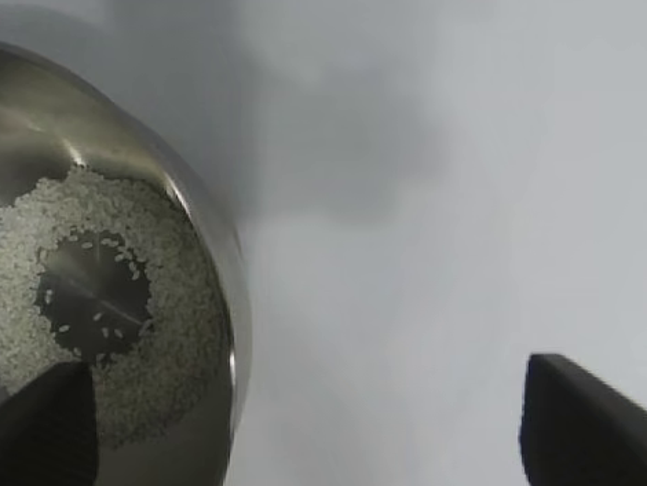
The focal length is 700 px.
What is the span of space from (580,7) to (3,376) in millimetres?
295

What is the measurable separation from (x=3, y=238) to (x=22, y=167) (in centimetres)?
3.6

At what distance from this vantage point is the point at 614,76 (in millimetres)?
284

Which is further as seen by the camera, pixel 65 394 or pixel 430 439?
pixel 430 439

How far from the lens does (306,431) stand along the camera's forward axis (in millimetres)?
313

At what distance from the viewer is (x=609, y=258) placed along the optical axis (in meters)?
0.286

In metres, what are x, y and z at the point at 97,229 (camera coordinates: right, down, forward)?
(-0.103, -0.006, 0.318)

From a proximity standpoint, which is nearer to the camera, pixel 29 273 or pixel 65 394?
pixel 65 394

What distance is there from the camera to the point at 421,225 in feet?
0.984

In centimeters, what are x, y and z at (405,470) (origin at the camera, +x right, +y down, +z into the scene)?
(3.5, 9.6, 30.5)

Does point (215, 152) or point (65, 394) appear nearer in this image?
point (65, 394)

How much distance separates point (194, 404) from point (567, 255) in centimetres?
16.4

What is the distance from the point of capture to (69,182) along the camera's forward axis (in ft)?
1.030

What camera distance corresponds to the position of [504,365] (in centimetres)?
29.5

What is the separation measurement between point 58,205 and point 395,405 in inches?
6.86

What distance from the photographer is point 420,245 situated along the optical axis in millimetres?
300

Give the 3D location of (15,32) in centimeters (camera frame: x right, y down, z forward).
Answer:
(-14.7, -10.1, 33.3)

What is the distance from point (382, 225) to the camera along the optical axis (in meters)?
0.303

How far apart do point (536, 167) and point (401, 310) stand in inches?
3.17

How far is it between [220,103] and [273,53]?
32mm

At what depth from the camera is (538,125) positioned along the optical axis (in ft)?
0.950
